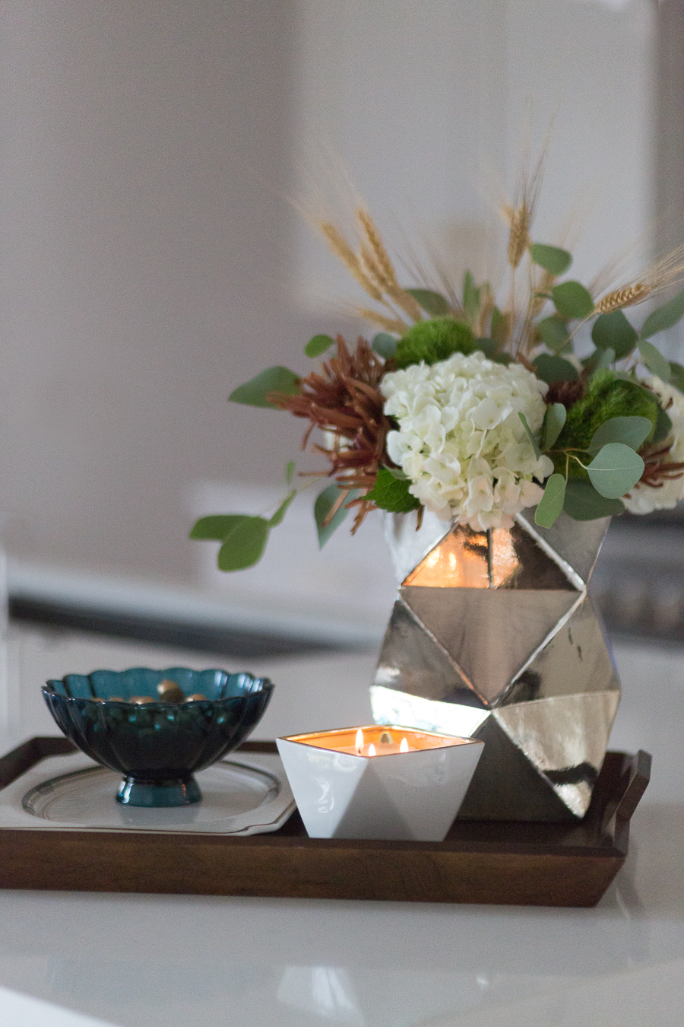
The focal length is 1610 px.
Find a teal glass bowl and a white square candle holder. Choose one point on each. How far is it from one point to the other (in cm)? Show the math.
Teal glass bowl: at (158, 726), depth ≈ 106.6 cm
White square candle holder: at (379, 782), depth ≈ 102.2 cm
Difference in the image plane ≈ 14.8 cm
Depth difference = 106.6 - 102.2 = 4.4 cm
Distance = √(difference in the image plane² + depth difference²) = √(14.8² + 4.4²) = 15.4 cm
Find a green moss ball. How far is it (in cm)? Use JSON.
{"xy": [604, 408], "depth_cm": 109.7}
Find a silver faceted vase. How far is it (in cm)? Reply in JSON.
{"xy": [502, 656], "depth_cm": 114.5}
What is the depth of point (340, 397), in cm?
114.9
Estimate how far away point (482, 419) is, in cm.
107.4
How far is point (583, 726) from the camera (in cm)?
115.0
